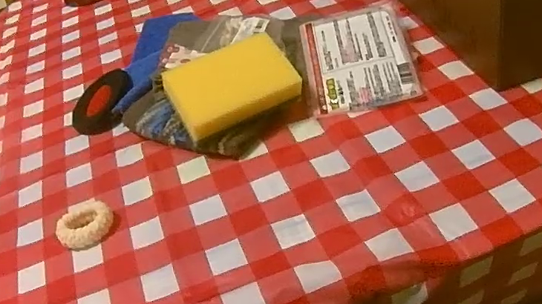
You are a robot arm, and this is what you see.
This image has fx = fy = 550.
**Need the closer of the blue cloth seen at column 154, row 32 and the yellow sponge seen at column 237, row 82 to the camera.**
It looks like the yellow sponge is nearer.

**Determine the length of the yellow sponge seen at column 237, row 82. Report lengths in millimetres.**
That's around 111 mm.

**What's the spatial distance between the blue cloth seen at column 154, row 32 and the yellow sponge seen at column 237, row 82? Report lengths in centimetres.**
My estimate is 21.9 cm.

